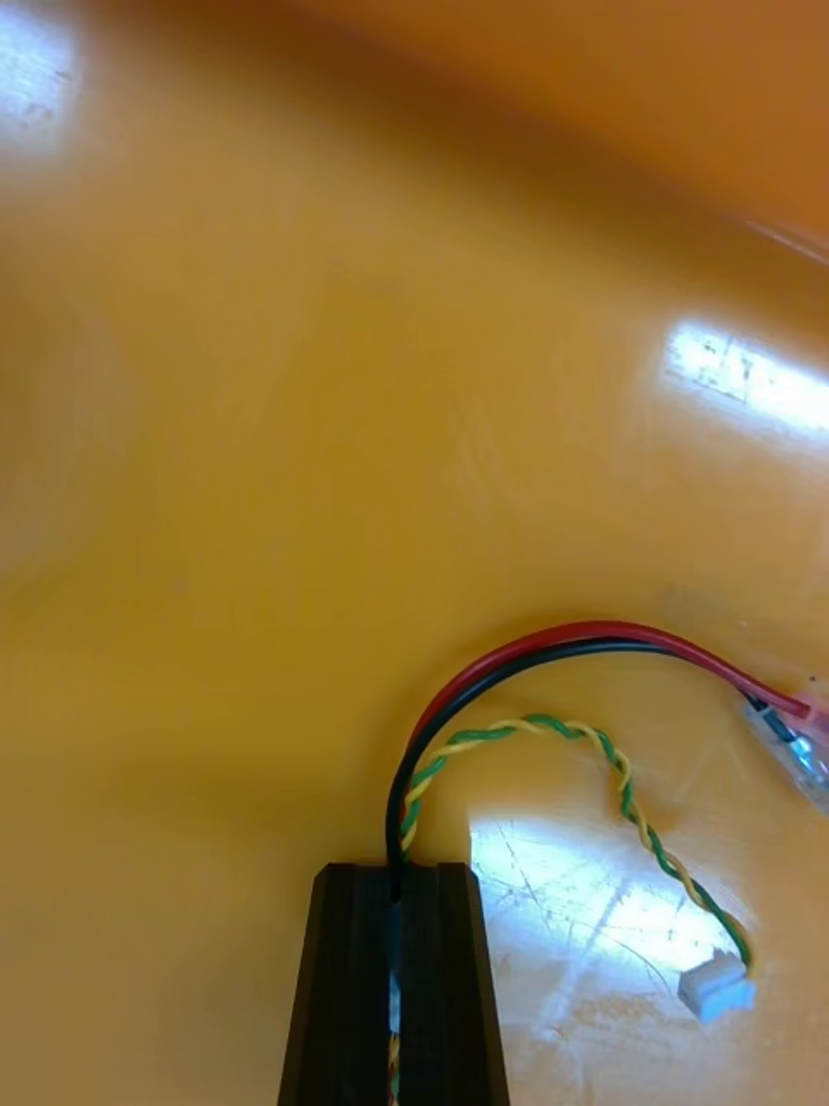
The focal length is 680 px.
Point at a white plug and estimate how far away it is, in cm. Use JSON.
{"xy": [715, 989], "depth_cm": 10.6}
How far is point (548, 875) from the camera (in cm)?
9.9
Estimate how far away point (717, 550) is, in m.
0.087
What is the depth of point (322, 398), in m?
0.079
